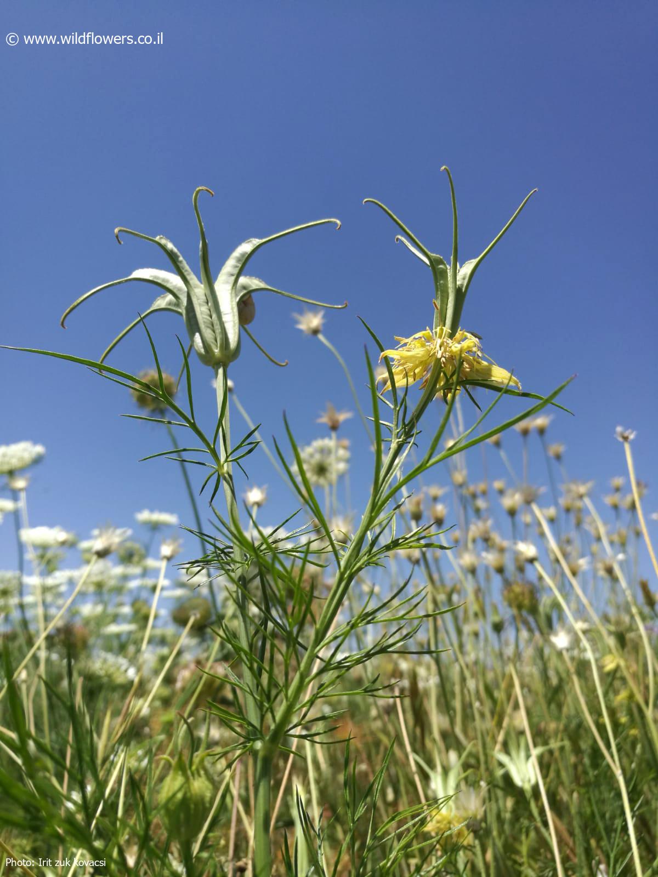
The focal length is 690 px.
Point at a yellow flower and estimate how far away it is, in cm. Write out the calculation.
Position in the image: (447, 354)
Endpoints: (381, 354), (518, 382)
Apparent span = √((518 - 381)² + (382 - 354)²) = 140 px
Physical span ≈ 3.9 cm
Depth = focal length × physical span / apparent span = 690 × 3.9 / 140 = 19.2 cm
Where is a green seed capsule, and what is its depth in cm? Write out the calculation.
Position in the image: (186, 799)
Endpoints: (181, 841), (195, 757)
Apparent span = √((195 - 181)² + (841 - 757)²) = 85 px
Physical span ≈ 2.0 cm
Depth = focal length × physical span / apparent span = 690 × 2.0 / 85 = 16.2 cm
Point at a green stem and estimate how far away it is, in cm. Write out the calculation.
Position in the image: (247, 650)
Endpoints: (219, 366), (267, 875)
Apparent span = √((267 - 219)² + (875 - 366)²) = 511 px
Physical span ≈ 12.7 cm
Depth = focal length × physical span / apparent span = 690 × 12.7 / 511 = 17.1 cm
